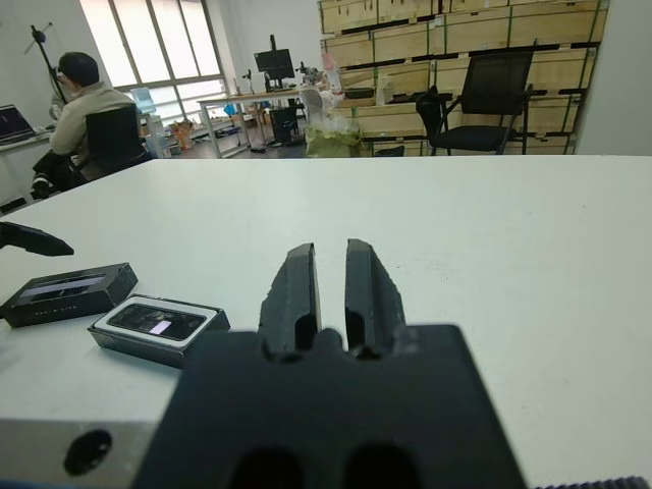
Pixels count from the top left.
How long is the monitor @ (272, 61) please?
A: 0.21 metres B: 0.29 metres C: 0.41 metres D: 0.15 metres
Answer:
C: 0.41 metres
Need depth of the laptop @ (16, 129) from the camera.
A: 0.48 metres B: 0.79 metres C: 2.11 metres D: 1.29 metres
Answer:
C: 2.11 metres
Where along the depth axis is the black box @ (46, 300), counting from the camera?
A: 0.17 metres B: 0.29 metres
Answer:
B: 0.29 metres
